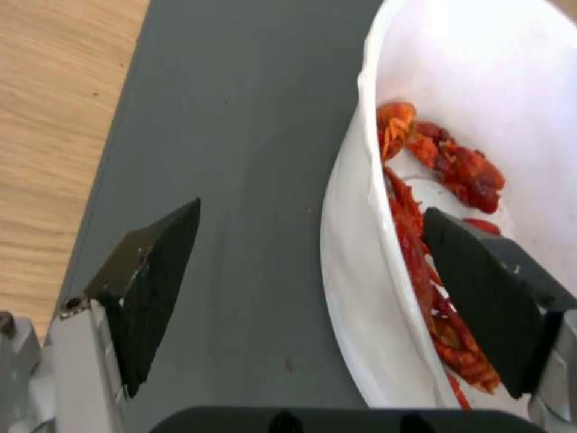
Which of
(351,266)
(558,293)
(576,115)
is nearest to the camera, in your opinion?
(558,293)

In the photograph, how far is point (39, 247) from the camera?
0.154 m

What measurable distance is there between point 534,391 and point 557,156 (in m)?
0.196

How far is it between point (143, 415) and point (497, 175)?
10.36 inches

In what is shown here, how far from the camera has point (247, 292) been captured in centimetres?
18.1

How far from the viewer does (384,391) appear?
0.137 meters

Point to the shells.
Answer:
(457,169)

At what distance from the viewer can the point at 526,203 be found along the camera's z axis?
22.4 centimetres

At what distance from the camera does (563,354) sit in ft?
0.230

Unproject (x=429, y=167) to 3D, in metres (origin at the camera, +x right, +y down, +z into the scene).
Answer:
(0.111, -0.028, 0.226)

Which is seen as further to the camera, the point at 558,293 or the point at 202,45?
the point at 202,45

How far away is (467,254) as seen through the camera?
3.97 inches

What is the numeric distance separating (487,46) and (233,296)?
0.213 meters

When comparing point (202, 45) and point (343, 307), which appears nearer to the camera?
point (343, 307)

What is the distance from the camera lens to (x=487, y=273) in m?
0.091

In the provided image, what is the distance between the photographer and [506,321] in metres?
0.084

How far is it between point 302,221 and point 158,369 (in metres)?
0.111

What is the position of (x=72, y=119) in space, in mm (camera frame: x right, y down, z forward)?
(-133, -45, 179)
